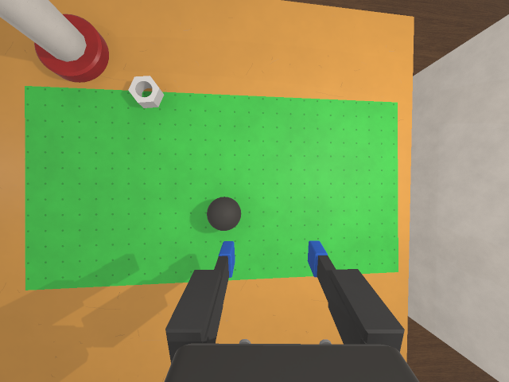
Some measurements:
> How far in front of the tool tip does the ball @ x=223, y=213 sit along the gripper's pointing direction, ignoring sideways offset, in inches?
3.8 inches.
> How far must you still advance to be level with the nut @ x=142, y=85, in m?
Something like 0.171 metres.
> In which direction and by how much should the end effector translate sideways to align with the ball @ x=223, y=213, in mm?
Roughly 60 millimetres to the left for the ball @ x=223, y=213.
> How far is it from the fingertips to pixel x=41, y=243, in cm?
About 35.8 centimetres straight-line.
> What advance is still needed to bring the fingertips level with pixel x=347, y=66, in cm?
Looks like 23.5 centimetres.
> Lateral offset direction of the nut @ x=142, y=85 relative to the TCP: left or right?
From what I can see, left.
